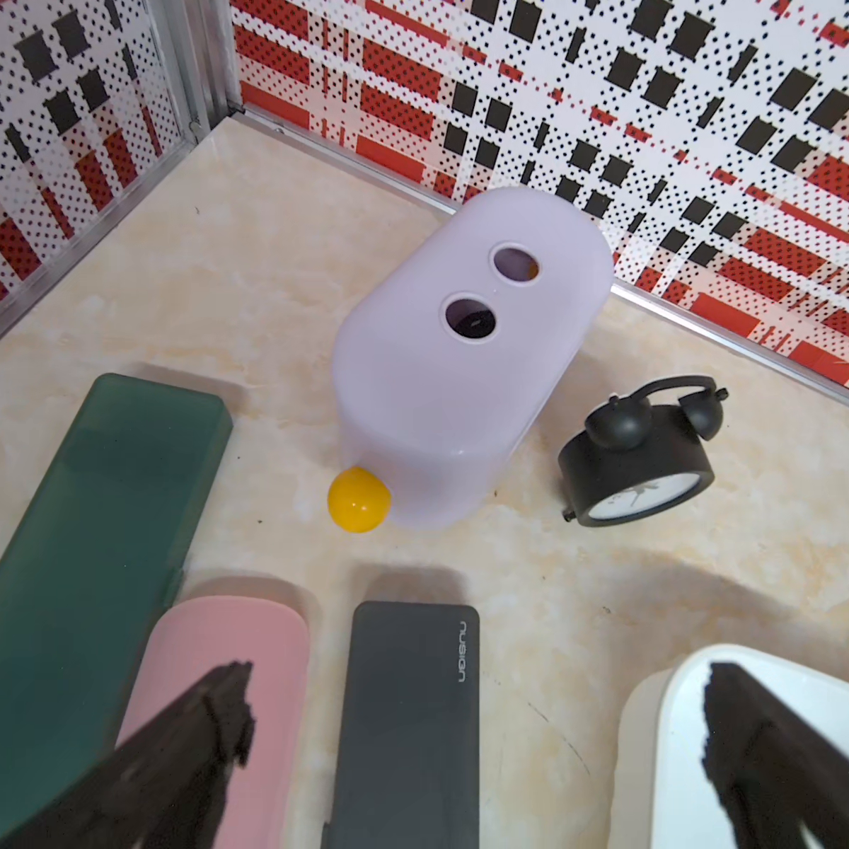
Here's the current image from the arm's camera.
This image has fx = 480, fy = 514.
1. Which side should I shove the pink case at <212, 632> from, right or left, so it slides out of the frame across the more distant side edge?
left
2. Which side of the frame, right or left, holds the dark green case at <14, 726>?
left
